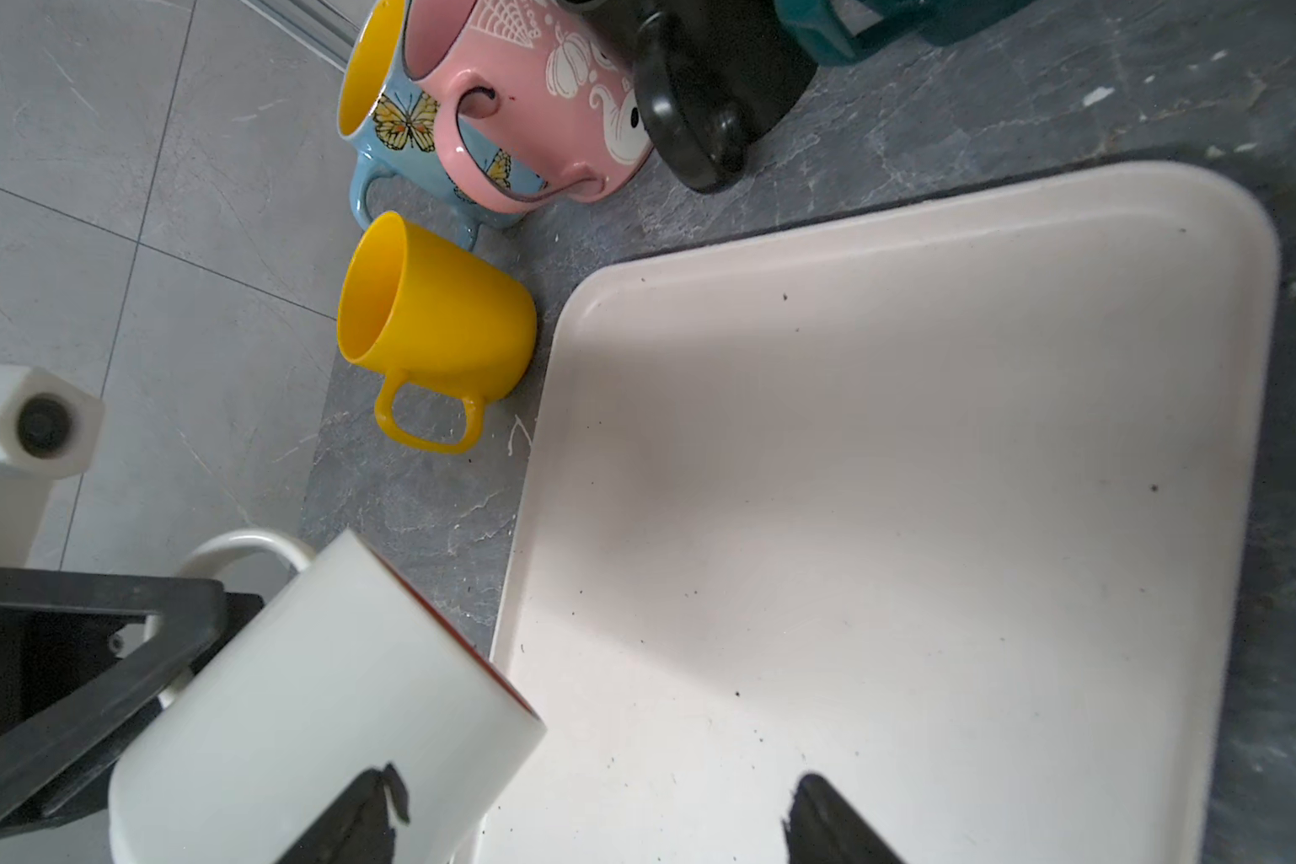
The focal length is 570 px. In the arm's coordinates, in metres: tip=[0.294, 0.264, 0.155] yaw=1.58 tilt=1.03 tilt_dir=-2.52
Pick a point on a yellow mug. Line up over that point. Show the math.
Yellow mug: at (439, 334)
Spot straight below the gripper: (872, 729)
Error right in the image ≈ -0.173 m
Error up in the image ≈ 0.184 m
Image right, in the arm's axes = (cos(yaw), sin(yaw)) = (cos(1.58), sin(1.58)) = (-0.009, 1.000)
Image up, in the arm's axes = (-sin(yaw), cos(yaw)) = (-1.000, -0.009)
Move = error right × image right + error up × image up = -0.173 × (-0.009, 1.000) + 0.184 × (-1.000, -0.009) = (-0.182, -0.175) m
Goal = tip + move = (0.294, 0.264) + (-0.182, -0.175) = (0.112, 0.089) m
Length of the move = √((-0.182)² + (-0.175)²) = 0.252 m
Already lined up (within 0.02 m)? 0.252 ≥ 0.02, so no
